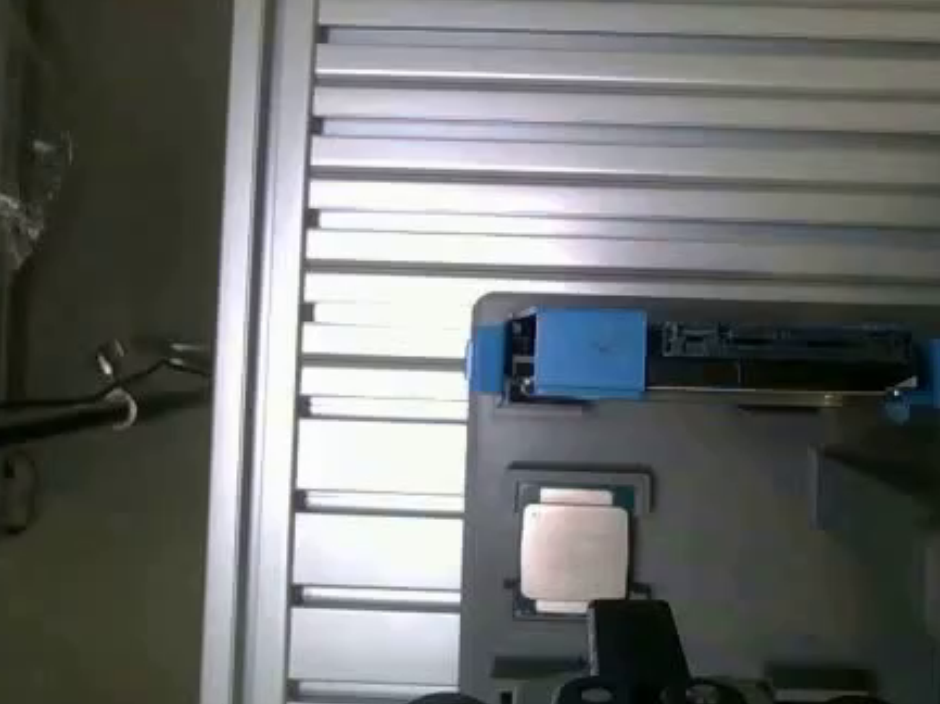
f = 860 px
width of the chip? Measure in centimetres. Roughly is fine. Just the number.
4
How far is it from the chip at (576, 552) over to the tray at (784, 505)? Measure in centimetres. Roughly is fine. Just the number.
9
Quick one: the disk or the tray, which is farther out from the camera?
tray
